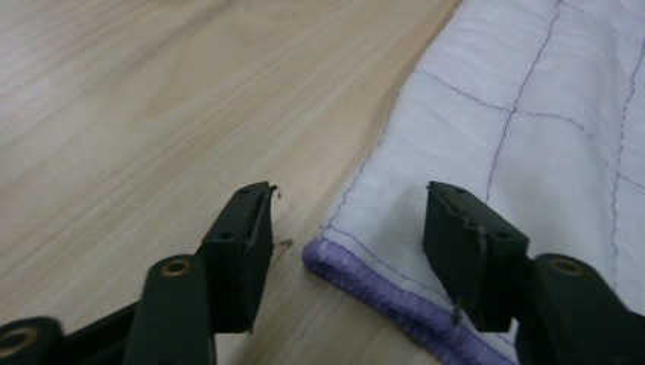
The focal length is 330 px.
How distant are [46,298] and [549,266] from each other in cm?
13.5

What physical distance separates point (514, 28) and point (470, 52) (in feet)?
0.104

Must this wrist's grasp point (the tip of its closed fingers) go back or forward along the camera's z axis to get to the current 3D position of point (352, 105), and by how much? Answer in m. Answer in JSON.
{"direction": "forward", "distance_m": 0.028}

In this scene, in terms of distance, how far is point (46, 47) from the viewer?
0.146m

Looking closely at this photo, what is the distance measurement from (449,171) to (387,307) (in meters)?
0.053

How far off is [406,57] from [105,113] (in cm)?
13.4

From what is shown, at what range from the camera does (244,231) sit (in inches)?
2.82

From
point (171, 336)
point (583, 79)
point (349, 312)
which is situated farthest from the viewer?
point (583, 79)

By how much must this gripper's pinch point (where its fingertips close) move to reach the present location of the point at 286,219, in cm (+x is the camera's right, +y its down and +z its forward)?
(-2.2, 0.6, 0.3)

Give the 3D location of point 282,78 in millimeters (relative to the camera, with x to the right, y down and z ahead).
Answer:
(-18, -46, 146)

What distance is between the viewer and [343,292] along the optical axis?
0.348 feet

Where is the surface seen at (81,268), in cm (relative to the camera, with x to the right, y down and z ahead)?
(-7.7, 2.7, 10.4)

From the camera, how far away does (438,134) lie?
5.18 inches

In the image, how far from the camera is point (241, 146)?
12.9 centimetres

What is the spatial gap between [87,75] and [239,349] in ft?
0.425

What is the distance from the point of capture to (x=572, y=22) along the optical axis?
0.167m

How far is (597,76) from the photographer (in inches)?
5.87

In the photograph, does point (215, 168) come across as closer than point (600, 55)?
Yes

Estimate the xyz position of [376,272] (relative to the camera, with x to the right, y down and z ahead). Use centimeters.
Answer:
(1.7, 2.9, 10.6)

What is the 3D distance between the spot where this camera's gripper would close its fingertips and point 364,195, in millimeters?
7

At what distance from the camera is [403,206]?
105mm

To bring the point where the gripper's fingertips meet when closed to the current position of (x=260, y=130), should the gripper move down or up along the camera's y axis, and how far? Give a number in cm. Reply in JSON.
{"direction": "up", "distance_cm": 2.9}

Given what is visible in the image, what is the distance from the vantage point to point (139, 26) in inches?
6.15

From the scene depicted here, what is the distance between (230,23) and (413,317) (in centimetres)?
15.2

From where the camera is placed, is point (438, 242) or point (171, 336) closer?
point (171, 336)

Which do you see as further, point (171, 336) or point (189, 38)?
point (189, 38)

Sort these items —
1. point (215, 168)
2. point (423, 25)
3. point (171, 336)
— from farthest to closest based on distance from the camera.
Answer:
point (423, 25) → point (215, 168) → point (171, 336)
